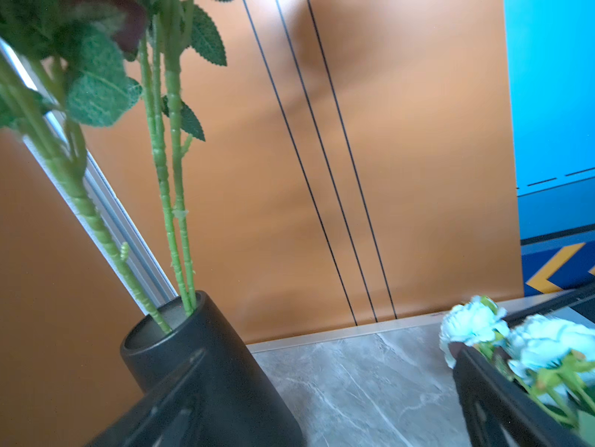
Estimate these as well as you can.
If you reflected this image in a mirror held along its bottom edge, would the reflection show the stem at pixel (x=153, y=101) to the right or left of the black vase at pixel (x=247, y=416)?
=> left
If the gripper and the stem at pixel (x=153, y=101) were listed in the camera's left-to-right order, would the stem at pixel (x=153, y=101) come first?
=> yes
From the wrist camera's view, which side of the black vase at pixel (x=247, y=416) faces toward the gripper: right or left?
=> right
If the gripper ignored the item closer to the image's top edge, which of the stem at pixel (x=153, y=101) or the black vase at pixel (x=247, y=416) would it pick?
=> the black vase
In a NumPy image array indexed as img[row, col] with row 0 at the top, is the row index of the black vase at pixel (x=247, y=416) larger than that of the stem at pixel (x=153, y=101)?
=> yes
